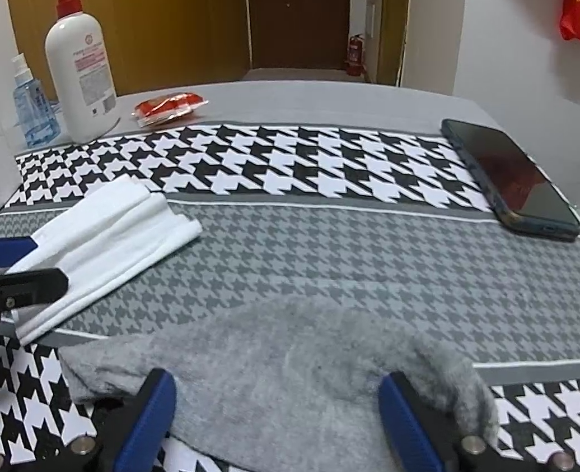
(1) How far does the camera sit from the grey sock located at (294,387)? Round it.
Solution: about 12 centimeters
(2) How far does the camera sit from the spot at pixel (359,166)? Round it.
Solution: about 25 centimeters
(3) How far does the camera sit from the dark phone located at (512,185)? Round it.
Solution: about 22 centimeters
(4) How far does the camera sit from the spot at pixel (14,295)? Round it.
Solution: about 12 centimeters
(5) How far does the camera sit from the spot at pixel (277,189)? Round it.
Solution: about 22 centimeters
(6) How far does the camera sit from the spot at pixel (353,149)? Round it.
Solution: about 27 centimeters
